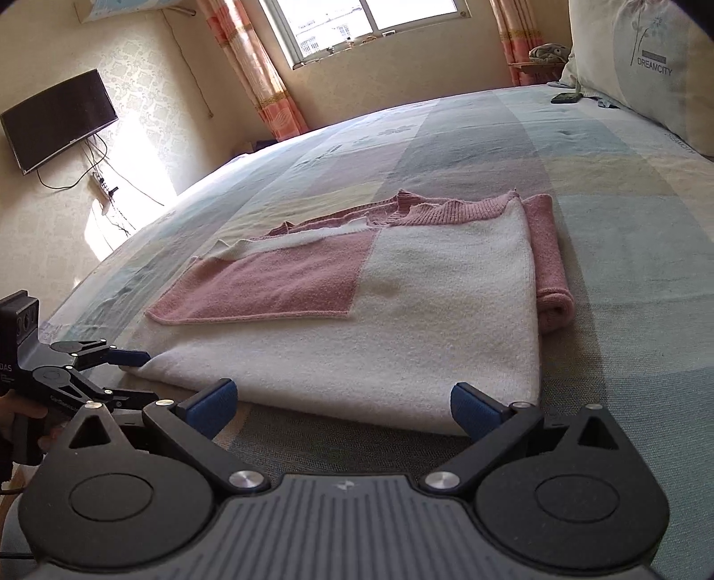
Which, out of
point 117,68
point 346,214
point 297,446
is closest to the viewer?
point 297,446

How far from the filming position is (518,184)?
350mm

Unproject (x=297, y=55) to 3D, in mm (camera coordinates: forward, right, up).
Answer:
(2072, -399, 2000)

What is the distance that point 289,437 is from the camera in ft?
0.672

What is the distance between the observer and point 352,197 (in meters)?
0.487

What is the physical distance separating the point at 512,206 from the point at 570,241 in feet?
0.223

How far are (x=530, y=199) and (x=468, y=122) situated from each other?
19.81 inches

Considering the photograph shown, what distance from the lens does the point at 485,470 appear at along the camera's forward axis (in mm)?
63

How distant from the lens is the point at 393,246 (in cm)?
30.4

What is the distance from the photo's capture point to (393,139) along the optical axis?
0.715 metres

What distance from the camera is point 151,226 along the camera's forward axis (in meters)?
1.047

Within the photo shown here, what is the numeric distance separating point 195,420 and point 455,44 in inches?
97.97

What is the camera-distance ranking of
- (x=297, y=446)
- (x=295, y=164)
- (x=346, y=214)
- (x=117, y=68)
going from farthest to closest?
(x=117, y=68), (x=295, y=164), (x=346, y=214), (x=297, y=446)

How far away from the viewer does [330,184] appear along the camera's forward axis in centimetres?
58.4

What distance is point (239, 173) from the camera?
1.171 meters

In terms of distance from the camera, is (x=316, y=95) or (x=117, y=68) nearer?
(x=117, y=68)

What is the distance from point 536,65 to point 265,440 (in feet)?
5.956

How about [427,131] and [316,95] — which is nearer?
[427,131]

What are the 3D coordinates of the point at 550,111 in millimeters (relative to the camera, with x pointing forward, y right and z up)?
(581, 486, 467)

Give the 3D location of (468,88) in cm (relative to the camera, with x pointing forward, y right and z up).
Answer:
(180.4, 83.0, 149.3)

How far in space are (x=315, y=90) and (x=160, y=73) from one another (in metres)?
1.245

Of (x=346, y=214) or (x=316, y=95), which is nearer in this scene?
(x=346, y=214)

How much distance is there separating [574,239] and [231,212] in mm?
674
